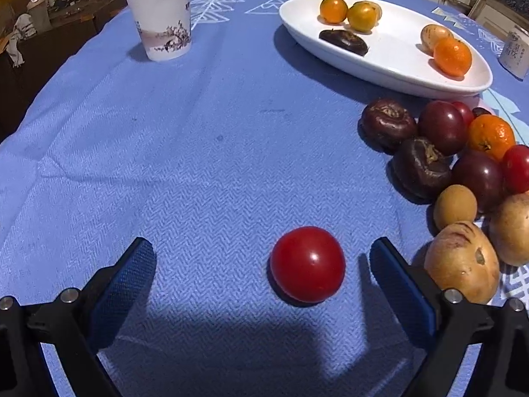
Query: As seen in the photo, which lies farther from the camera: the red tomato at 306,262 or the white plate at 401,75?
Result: The white plate.
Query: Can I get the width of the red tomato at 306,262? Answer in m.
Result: Around 0.029 m.
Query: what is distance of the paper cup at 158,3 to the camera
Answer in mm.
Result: Around 199 mm.
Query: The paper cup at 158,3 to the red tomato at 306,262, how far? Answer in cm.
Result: Around 24.4 cm.
